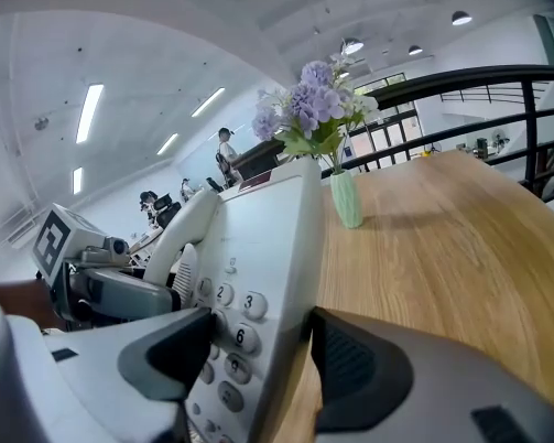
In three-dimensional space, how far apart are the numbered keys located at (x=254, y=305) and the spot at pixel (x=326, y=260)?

0.265m.

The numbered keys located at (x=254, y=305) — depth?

0.077m.

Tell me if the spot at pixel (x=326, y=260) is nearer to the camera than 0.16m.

No.

